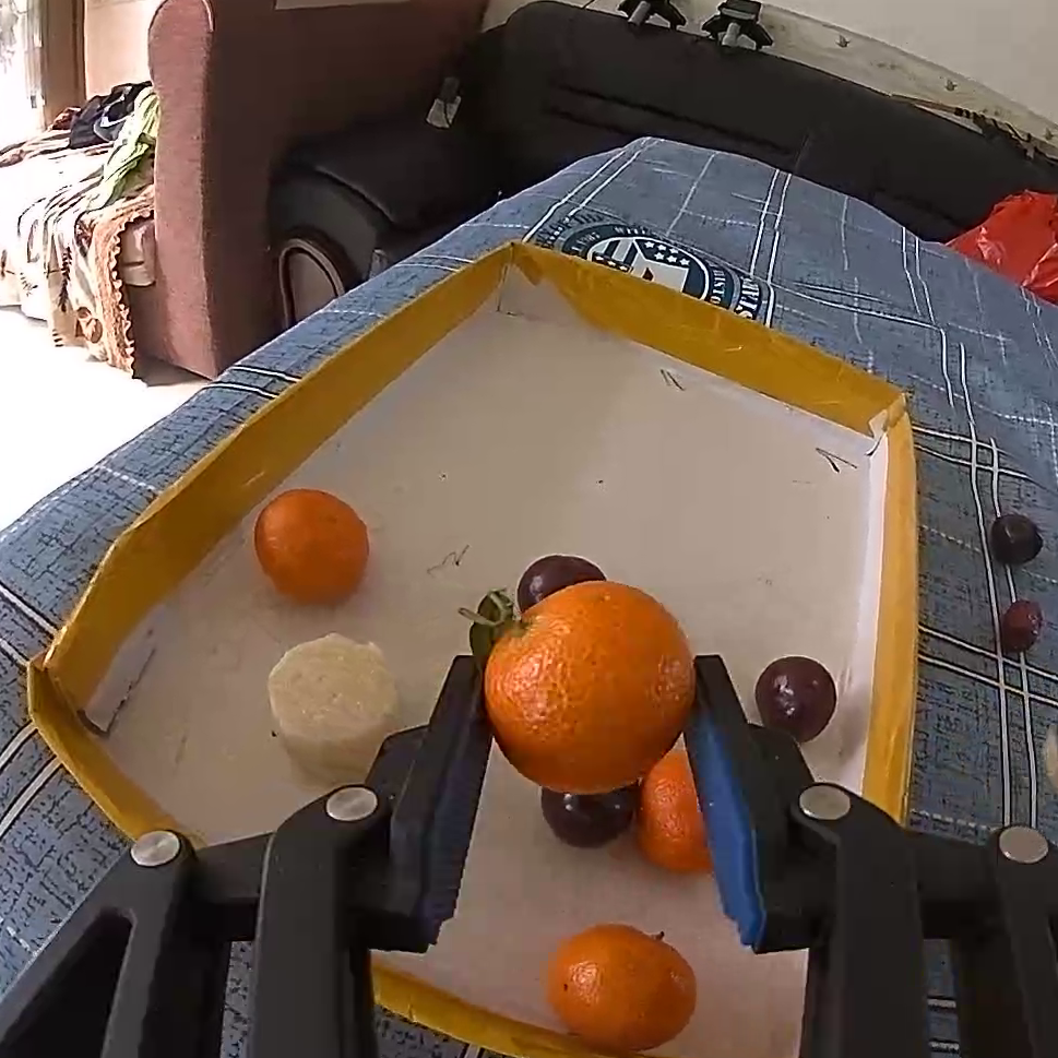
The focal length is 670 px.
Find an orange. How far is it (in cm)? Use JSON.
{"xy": [589, 686], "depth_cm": 9.6}
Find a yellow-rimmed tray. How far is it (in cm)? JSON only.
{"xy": [898, 594], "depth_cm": 22.4}
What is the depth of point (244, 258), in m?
1.23
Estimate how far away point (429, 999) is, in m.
0.11
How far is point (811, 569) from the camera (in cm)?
26.9
